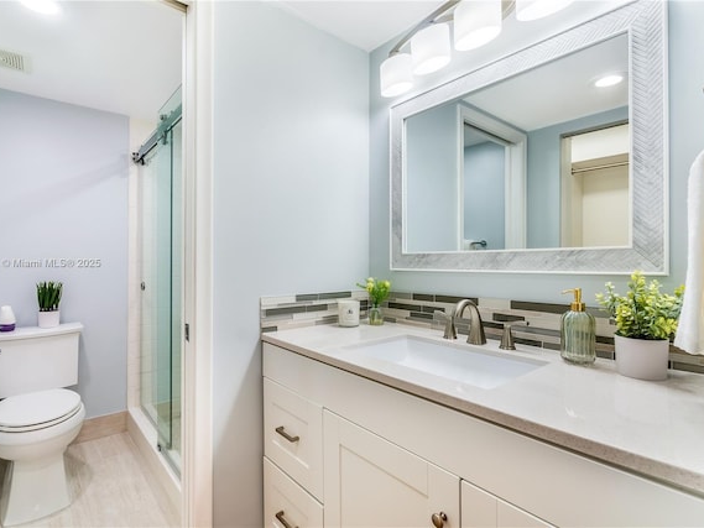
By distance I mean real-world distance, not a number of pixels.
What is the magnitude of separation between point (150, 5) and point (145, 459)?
7.28 feet

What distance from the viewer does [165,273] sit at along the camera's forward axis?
195 cm

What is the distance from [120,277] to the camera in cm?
232

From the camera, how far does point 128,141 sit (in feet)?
7.65

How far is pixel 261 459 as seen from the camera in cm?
136

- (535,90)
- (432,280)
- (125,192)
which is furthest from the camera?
(125,192)

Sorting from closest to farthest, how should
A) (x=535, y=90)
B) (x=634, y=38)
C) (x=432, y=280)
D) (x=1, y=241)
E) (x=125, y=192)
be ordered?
1. (x=634, y=38)
2. (x=535, y=90)
3. (x=432, y=280)
4. (x=1, y=241)
5. (x=125, y=192)

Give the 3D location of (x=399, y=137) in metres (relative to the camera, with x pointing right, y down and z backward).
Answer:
(0.21, -0.56, -1.63)

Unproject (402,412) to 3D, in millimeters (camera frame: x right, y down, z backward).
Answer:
(116, 346, -851)

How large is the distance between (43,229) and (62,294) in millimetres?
398

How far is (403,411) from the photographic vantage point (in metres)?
0.85

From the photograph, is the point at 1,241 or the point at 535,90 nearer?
the point at 535,90

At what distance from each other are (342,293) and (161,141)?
1.33m

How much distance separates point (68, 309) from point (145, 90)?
4.51ft

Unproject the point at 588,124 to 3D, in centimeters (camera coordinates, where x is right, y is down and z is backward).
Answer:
(69, -41, -109)

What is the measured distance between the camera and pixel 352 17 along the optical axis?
1511 mm

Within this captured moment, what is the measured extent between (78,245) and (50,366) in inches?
28.3

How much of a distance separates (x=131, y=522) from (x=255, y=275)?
1.27 metres

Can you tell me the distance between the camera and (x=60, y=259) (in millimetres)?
2104

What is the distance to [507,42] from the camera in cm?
125

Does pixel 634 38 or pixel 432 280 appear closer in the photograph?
pixel 634 38

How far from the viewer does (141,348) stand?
2376mm

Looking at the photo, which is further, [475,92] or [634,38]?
[475,92]
